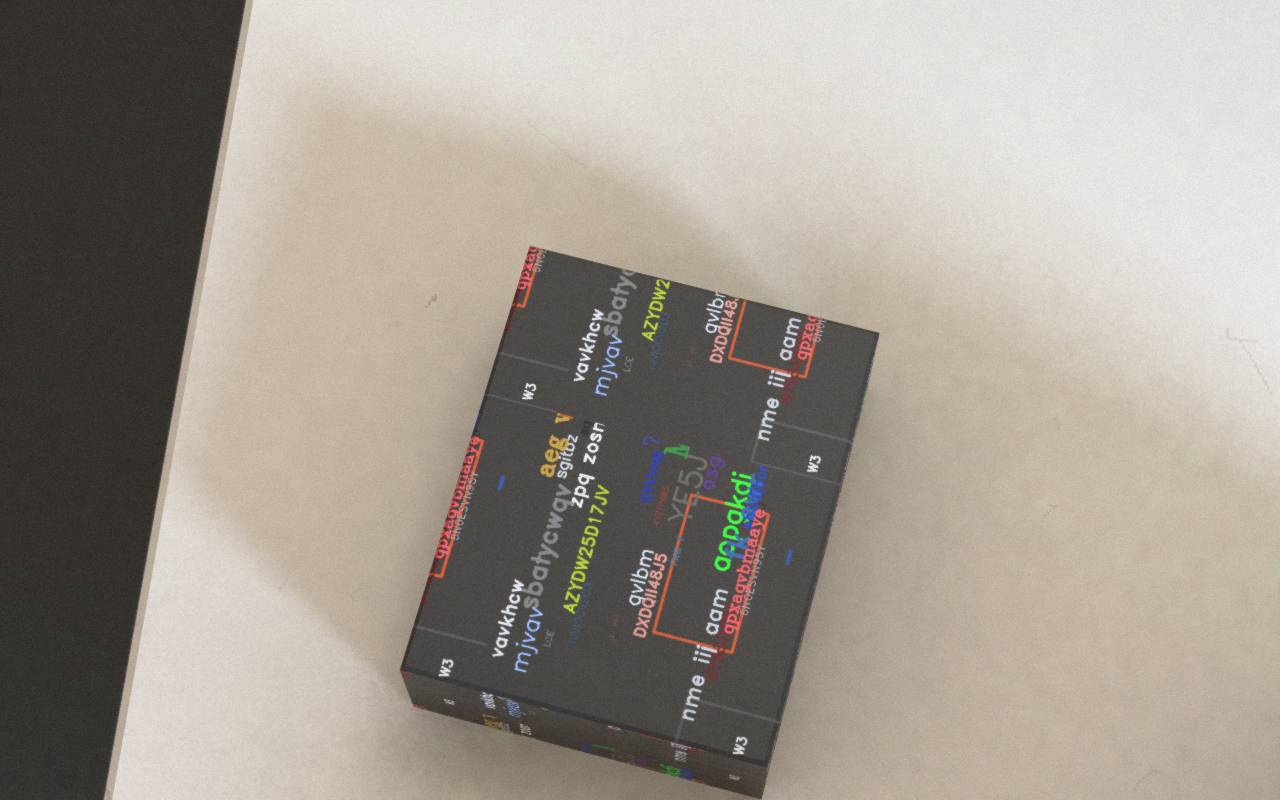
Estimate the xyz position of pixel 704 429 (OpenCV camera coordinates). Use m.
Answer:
(0.012, 0.005, 0.490)

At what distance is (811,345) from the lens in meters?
0.49

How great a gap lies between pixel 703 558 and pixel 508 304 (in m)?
0.08

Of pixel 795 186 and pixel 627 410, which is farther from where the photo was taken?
pixel 795 186

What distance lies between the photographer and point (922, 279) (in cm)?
53.2

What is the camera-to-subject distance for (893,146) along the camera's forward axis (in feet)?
1.78

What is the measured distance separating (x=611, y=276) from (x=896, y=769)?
10.5 cm

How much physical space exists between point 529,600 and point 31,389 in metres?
1.10

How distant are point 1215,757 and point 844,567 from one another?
0.08 m

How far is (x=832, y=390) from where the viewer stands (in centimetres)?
49.2

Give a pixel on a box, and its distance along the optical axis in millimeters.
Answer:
[641,521], 484 millimeters

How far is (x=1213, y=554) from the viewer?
0.51 meters

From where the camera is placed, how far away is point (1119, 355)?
0.53 m

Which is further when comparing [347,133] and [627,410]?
[347,133]

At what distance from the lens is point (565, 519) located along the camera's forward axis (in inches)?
19.07

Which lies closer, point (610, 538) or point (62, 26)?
point (610, 538)

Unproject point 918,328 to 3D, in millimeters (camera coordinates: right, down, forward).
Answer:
(54, -14, 529)

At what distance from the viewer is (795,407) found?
0.49 m
